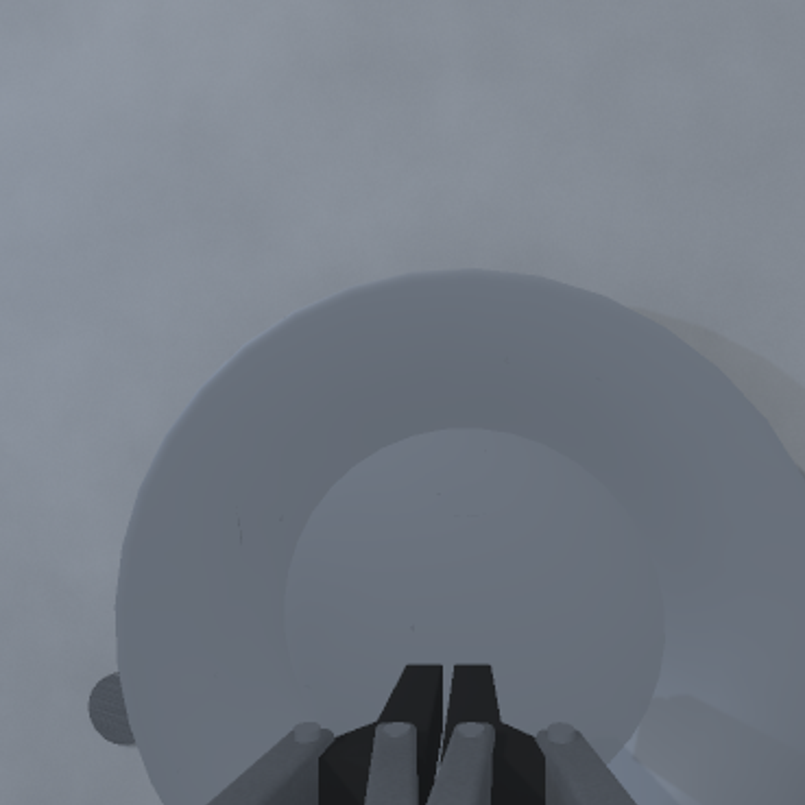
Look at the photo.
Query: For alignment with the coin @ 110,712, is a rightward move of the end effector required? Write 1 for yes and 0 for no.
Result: 0
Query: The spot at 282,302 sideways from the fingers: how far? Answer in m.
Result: 0.051 metres to the left.
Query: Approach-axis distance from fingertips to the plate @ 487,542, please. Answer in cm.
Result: 4.1 centimetres.
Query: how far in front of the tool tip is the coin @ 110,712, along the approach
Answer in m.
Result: 0.060 metres.
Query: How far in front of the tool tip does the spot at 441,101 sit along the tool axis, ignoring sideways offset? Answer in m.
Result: 0.047 metres.
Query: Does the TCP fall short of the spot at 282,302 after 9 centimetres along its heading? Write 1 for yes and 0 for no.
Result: 0
